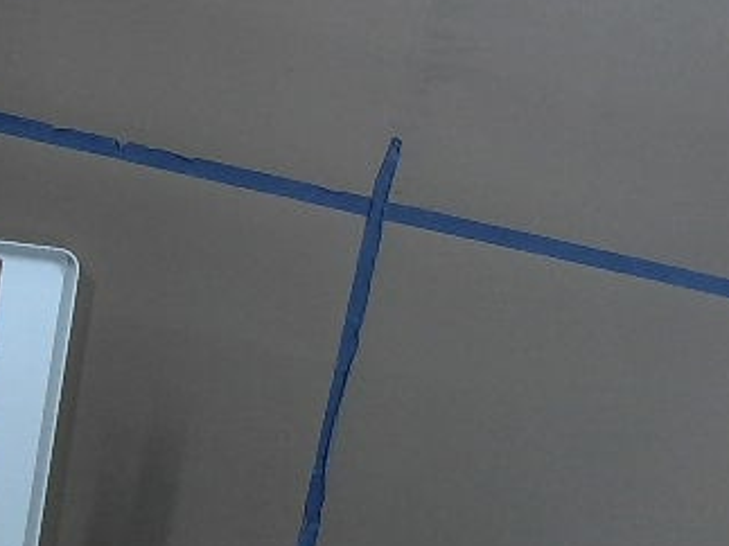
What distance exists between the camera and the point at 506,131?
1.802 feet

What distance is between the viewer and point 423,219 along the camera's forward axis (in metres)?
0.544

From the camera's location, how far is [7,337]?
51.0 centimetres

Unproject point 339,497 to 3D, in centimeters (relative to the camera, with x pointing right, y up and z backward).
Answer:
(-1.3, -11.3, -54.3)

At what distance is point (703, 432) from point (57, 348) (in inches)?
13.39

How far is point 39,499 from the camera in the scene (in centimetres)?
51.6

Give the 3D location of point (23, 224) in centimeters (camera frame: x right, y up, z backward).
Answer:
(-16.7, 2.4, -50.8)

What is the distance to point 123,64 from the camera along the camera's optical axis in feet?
1.682

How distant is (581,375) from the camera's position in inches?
22.16

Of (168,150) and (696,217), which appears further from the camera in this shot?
(696,217)

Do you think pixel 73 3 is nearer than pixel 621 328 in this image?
Yes

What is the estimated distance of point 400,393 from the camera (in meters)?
0.546

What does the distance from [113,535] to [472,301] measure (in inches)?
8.43

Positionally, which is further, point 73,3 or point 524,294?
point 524,294

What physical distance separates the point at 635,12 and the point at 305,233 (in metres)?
0.214

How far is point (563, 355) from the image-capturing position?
0.561m

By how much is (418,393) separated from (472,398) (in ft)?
0.095

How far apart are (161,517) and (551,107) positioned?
11.40 inches

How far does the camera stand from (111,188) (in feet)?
1.690

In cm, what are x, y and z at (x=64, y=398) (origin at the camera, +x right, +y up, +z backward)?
(-14.7, -6.1, -51.6)

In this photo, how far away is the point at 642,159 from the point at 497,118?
0.082 meters
